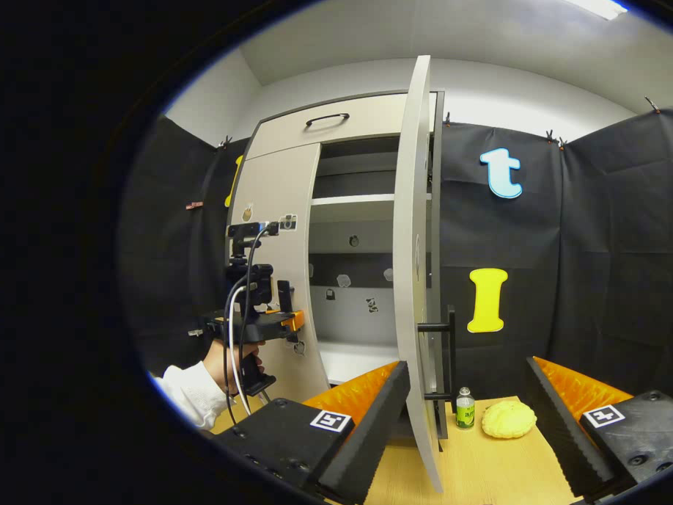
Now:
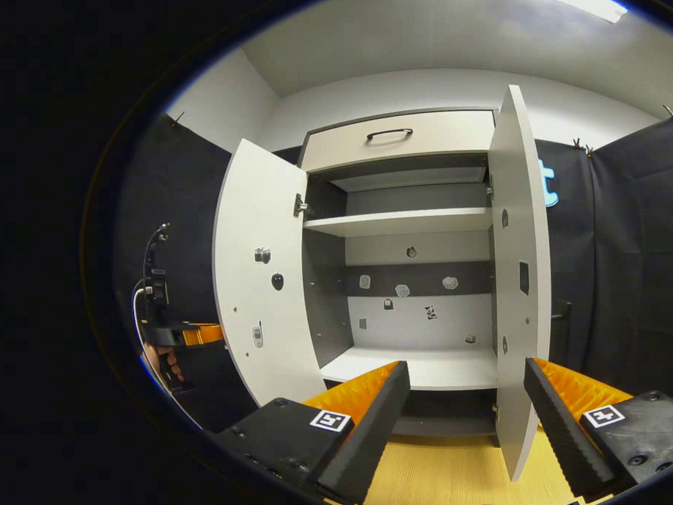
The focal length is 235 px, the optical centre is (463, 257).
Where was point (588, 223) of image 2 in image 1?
[554, 218]
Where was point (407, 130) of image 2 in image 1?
[344, 114]
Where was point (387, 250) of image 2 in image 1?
[330, 238]
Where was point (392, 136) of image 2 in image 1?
[329, 121]
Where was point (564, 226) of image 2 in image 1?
[528, 220]
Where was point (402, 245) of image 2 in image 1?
[345, 233]
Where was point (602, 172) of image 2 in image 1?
[573, 166]
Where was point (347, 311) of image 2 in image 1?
[292, 300]
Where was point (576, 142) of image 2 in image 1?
[549, 133]
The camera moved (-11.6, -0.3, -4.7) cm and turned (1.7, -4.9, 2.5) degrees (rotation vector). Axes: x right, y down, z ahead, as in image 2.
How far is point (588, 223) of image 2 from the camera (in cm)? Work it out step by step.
Same point in image 1: (554, 218)
Lens distortion: too large to triangulate
Estimated depth ≈ 100.6 cm
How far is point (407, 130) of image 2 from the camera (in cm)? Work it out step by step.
Same point in image 1: (344, 114)
Lens distortion: too large to triangulate
Estimated depth ≈ 45.9 cm
